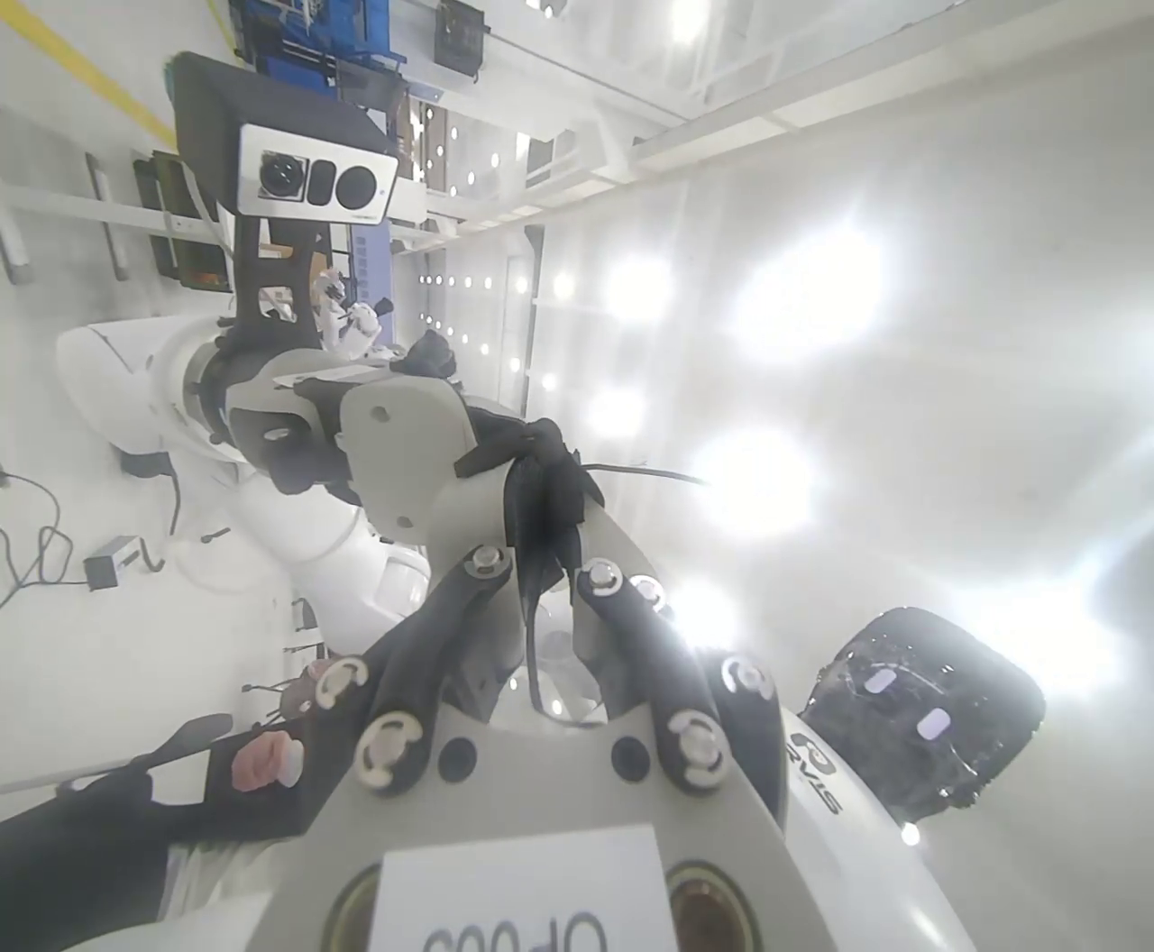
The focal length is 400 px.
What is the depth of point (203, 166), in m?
0.137
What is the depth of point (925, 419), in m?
3.042
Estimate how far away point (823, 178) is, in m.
3.705
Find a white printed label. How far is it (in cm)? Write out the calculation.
Position in the image: (590, 891)
Endpoints: (379, 888), (665, 888)
Span in the image = 665 - 379 = 286 px
Real span ≈ 3.3 cm
Distance = focal length × real span / span in the image = 400 × 3.3 / 286 = 4.6 cm
